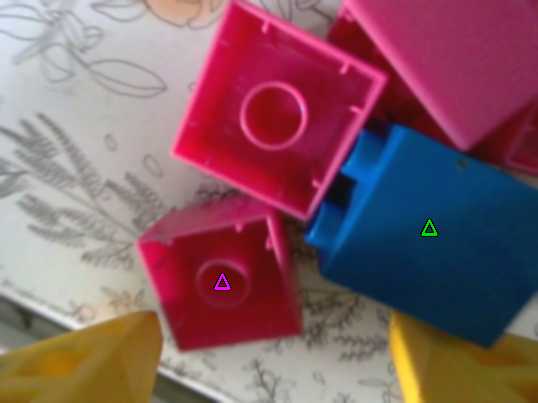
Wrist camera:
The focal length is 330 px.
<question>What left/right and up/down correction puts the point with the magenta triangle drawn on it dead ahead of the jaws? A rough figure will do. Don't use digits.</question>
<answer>One centimetre left / two centimetres up</answer>
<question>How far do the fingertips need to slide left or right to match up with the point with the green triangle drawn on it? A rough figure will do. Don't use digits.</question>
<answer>Three centimetres right</answer>
